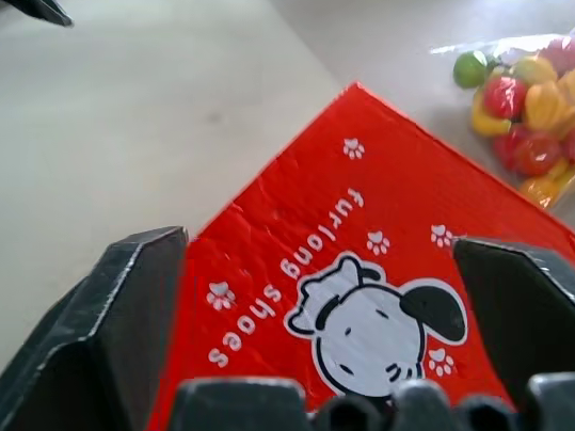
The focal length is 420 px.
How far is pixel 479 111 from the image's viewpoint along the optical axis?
0.323 metres

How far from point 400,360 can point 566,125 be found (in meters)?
0.234

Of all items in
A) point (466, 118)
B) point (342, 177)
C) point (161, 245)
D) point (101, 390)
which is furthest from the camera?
point (466, 118)

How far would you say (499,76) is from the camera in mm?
320

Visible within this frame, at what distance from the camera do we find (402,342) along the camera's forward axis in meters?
0.165

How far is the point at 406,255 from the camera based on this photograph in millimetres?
186

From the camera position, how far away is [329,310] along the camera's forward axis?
6.70 inches

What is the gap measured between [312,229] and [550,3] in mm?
444

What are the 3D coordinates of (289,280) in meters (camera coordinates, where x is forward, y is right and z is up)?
(0.176, 0.001, -0.027)

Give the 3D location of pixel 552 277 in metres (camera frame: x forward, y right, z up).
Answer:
(0.067, 0.043, -0.010)

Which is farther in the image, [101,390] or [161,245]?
[161,245]

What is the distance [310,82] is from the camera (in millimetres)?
364

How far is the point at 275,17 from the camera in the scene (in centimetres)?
40.9

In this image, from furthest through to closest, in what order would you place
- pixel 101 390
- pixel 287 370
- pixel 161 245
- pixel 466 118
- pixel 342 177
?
pixel 466 118 > pixel 342 177 > pixel 287 370 > pixel 161 245 > pixel 101 390

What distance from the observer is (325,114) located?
217 millimetres

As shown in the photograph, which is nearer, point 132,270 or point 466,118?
point 132,270

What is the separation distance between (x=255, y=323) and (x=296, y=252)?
0.035m

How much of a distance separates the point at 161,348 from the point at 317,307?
9.9cm

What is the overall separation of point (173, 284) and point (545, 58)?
1.182ft

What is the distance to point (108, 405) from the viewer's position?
0.202 ft

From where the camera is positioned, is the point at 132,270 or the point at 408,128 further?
the point at 408,128

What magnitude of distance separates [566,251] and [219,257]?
15.4 cm

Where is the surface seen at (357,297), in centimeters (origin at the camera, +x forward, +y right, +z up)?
(17.4, 2.9, -3.4)
